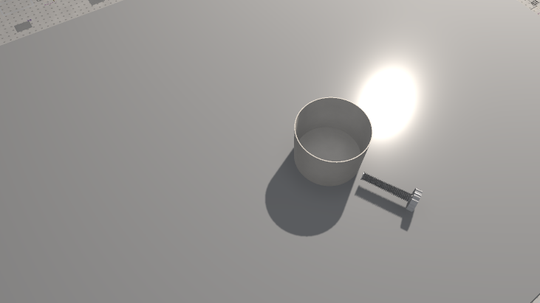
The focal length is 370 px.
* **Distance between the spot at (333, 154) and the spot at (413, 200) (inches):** 6.3
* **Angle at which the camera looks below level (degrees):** 59
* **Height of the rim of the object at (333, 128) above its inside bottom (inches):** 3.2
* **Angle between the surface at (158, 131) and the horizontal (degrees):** 0
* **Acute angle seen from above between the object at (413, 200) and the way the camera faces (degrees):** 57
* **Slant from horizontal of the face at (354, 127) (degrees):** 89
